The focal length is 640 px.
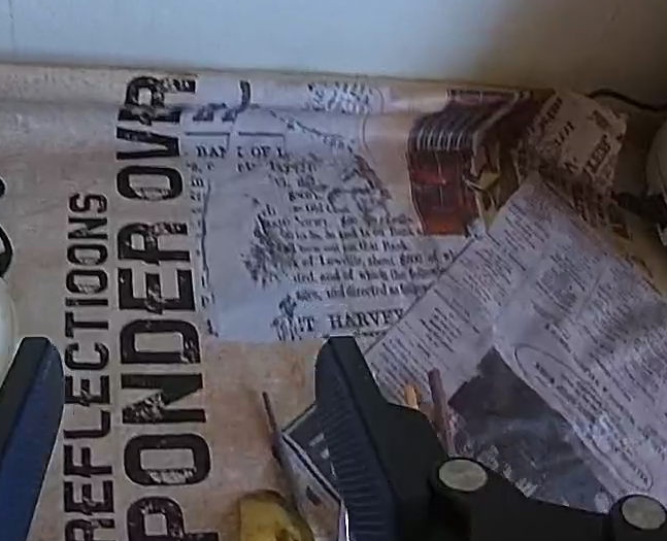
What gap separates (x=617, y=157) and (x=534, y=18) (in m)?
0.121

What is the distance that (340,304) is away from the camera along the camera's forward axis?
367mm

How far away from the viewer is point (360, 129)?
44.7 centimetres

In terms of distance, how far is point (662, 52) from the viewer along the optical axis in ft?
1.592

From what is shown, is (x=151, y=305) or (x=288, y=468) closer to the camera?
(x=288, y=468)

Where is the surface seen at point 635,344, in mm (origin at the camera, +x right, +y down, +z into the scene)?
(218, 57, 415)

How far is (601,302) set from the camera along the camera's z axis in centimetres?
43.4

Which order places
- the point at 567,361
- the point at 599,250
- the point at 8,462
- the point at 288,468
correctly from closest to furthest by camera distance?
the point at 8,462 → the point at 288,468 → the point at 567,361 → the point at 599,250

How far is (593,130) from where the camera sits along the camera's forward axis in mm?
459

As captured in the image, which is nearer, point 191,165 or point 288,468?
point 288,468

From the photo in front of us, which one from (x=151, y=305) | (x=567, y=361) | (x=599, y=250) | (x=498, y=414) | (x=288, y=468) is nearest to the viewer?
(x=288, y=468)

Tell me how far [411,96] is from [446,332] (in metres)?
0.159

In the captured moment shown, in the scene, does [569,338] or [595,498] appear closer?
[595,498]

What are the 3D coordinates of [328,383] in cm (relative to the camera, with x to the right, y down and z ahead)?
(0.0, 2.1, 11.5)

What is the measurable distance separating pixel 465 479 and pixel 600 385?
34.9 cm

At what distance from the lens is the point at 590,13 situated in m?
0.431

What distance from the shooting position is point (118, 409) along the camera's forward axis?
0.292 meters

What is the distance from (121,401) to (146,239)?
0.333 ft

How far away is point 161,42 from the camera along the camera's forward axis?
1.175ft

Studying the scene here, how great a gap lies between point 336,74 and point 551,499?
11.90 inches

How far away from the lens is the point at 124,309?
32.3 centimetres

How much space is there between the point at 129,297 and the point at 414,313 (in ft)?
0.544

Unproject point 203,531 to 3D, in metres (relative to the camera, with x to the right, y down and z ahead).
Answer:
(-0.054, 0.122, 0.273)
